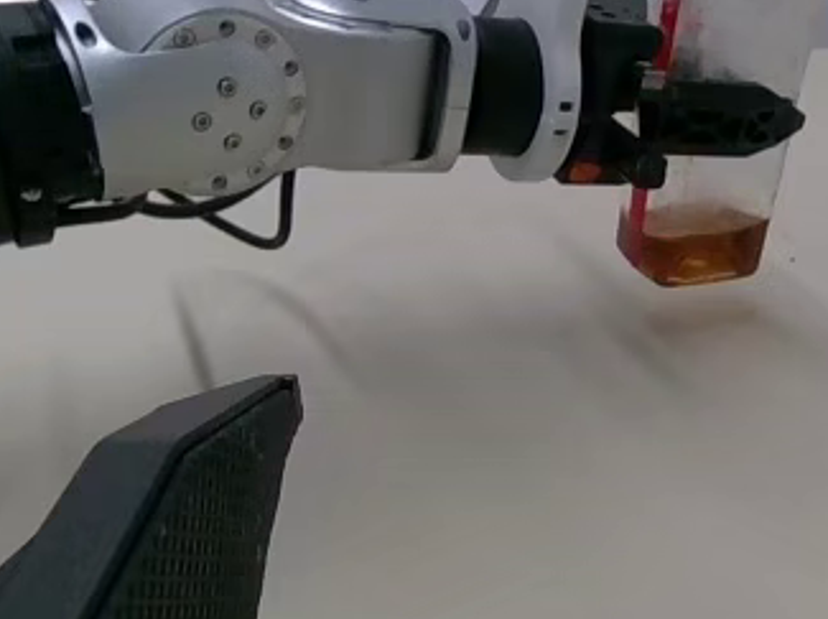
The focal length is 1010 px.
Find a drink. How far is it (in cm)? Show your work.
Pixel: (689, 245)
Endpoints: (623, 251), (763, 238)
Span in the image = sqrt((763 - 623)**2 + (251 - 238)**2) = 141 px
True span ~ 6.2 cm
Depth = focal length * true span / span in the image = 1010 * 6.2 / 141 = 44.4 cm
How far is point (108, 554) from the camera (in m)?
0.07
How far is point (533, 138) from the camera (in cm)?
35.7
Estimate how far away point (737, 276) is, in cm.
44.7
